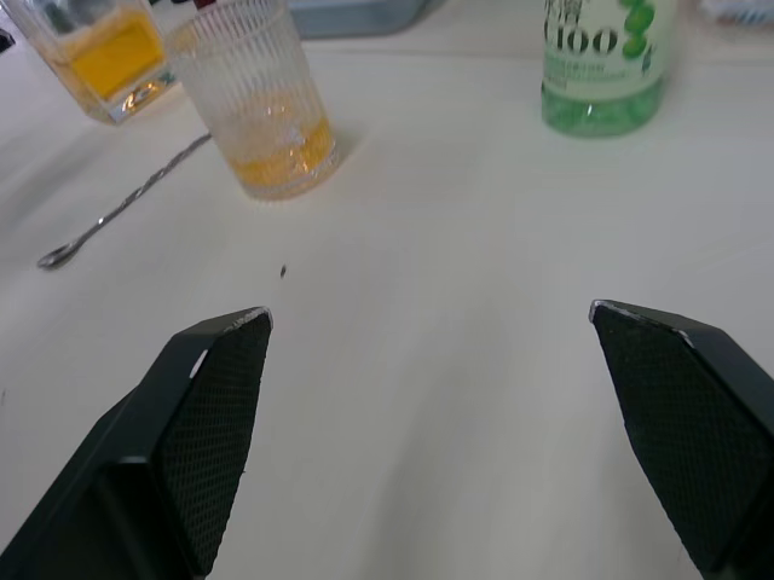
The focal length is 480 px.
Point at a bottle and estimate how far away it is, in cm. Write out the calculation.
Pixel: (606, 57)
Edges: (544, 68), (666, 68)
Span in pixels = 666 − 544 = 122 px
Real span ≈ 6.2 cm
Depth = focal length × real span ÷ span in pixels = 480 × 6.2 ÷ 122 = 24.4 cm
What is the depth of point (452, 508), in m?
0.152
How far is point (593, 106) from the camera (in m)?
0.244
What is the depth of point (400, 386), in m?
0.185
